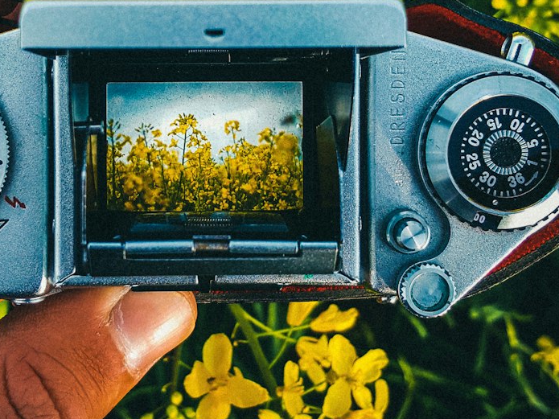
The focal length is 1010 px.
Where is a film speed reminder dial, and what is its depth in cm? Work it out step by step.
Position in the image: (500, 150)
Edge pixels: (474, 223), (528, 77)
Size in pixels = sqrt((528 - 474)^2 + (223 - 77)^2) = 156 px
Real size ≈ 2.7 cm
Distance from the camera = focal length * real size / size in pixels = 1010 * 2.7 / 156 = 17.5 cm
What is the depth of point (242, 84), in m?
0.178
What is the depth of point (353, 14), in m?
0.162
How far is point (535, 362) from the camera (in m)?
0.282
